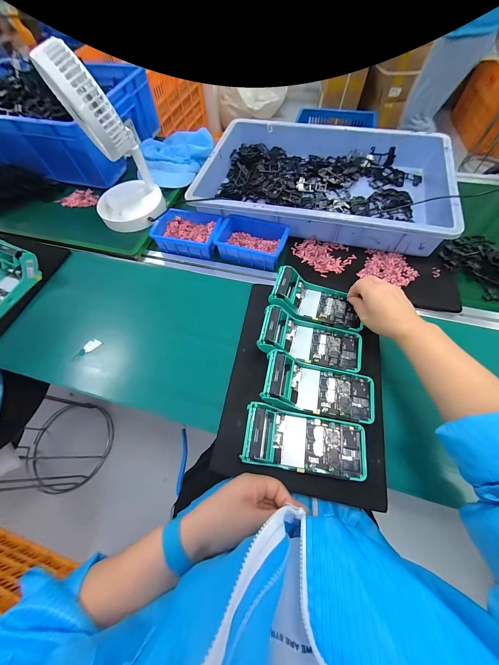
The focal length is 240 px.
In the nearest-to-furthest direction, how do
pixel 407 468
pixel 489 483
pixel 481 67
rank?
pixel 489 483
pixel 407 468
pixel 481 67

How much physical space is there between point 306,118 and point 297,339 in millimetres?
1703

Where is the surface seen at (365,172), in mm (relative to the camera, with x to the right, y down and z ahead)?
(303, -417, 626)

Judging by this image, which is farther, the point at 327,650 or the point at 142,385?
the point at 142,385

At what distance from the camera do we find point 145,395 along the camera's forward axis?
3.712ft

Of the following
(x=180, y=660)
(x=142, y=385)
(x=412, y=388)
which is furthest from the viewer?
(x=142, y=385)

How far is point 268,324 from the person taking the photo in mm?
383

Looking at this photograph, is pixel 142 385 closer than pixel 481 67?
Yes

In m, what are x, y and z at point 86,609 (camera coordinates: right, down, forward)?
(-0.155, 0.263, 0.228)

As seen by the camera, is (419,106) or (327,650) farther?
(419,106)

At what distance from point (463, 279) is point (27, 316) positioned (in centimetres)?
93.2

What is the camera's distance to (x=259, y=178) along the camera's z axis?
24.96 inches

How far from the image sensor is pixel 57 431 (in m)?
1.13

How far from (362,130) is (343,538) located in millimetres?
824

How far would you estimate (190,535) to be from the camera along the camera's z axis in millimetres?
253

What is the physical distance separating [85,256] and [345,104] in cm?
198.8

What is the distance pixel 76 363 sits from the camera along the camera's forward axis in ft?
2.70

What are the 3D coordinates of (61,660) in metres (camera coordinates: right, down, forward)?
(-0.129, 0.226, 0.165)

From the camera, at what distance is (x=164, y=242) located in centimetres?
53.9

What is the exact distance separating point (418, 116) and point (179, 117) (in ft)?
4.00

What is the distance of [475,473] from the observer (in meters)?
0.25

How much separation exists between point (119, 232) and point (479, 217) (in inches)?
38.06

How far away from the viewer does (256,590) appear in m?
0.16
